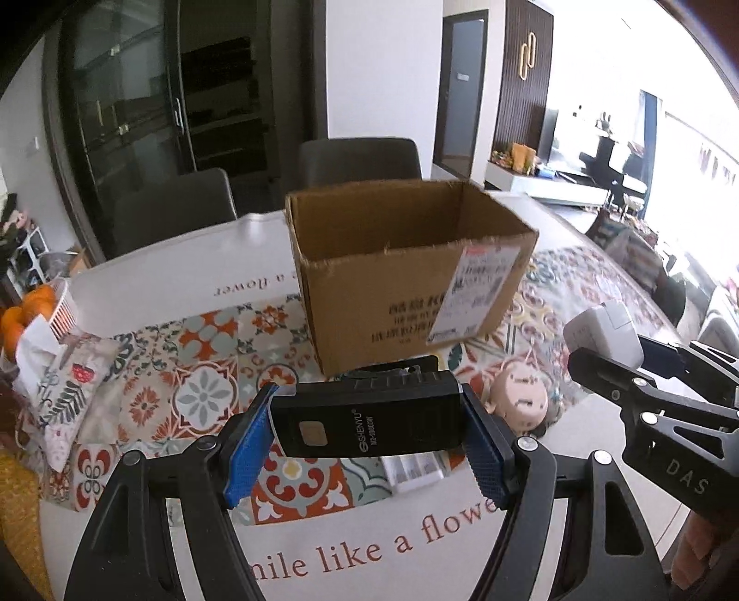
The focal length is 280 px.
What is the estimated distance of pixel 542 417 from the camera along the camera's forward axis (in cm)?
23.9

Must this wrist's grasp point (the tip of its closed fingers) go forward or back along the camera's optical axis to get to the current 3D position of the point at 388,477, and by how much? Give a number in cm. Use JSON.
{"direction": "forward", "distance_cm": 9.3}

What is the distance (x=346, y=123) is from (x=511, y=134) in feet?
6.59

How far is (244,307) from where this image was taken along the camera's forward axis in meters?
0.38

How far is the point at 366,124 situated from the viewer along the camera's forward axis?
120.2 centimetres

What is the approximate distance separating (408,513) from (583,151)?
420.3 centimetres

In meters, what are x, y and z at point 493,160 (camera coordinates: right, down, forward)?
(1.225, -1.476, 2.244)

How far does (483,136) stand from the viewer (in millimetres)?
2269

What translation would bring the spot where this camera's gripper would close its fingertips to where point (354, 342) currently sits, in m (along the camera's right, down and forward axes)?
(-0.012, -0.008, 0.138)

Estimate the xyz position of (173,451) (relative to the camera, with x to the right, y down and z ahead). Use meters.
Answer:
(-0.210, 0.149, 0.229)

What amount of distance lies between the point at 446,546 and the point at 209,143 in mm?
3530

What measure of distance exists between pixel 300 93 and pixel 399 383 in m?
1.61

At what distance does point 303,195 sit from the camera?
11.56 inches

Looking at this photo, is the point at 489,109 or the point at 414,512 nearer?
the point at 414,512

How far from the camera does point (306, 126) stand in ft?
4.07

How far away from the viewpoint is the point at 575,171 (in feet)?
8.19

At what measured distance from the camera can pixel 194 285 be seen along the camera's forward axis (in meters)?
0.42

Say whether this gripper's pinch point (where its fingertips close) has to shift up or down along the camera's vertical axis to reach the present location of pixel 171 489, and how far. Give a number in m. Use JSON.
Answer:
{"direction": "down", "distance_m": 0.017}

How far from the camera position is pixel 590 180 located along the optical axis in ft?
8.00

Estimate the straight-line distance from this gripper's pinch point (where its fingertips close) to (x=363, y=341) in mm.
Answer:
141

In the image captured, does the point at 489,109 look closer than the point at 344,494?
No

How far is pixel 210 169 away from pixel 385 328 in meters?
0.61

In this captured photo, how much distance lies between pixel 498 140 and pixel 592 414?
9.260 feet

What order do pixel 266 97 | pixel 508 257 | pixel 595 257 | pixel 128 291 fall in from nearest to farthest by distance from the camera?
pixel 508 257, pixel 128 291, pixel 595 257, pixel 266 97

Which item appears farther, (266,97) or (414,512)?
(266,97)

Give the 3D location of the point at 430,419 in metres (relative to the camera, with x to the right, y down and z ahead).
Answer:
(0.022, 0.036, 0.092)

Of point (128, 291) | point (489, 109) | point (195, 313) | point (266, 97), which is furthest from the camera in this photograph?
point (489, 109)
